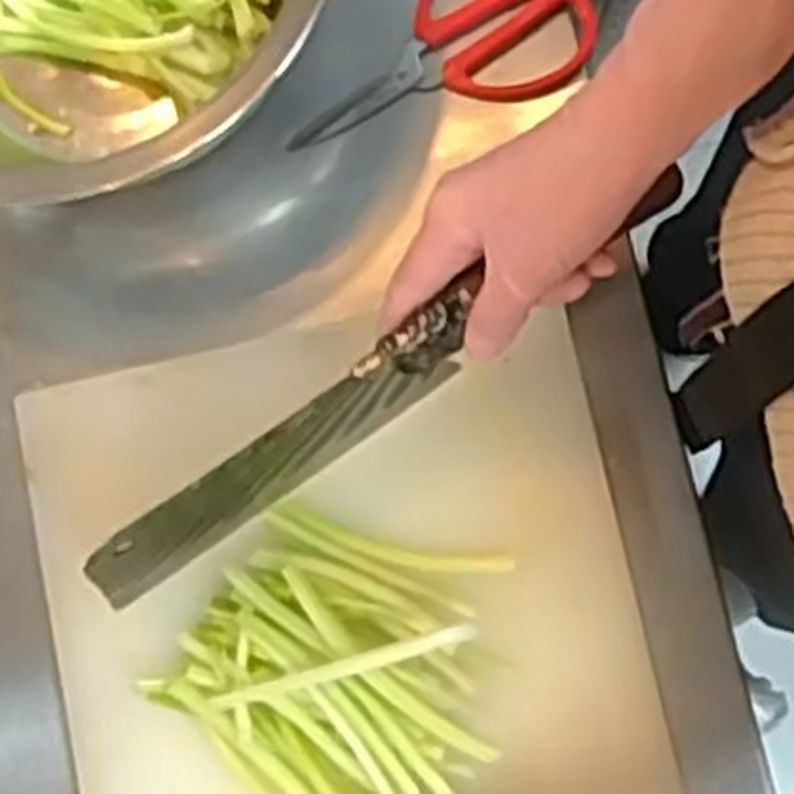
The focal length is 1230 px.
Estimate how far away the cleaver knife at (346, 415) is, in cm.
52.4
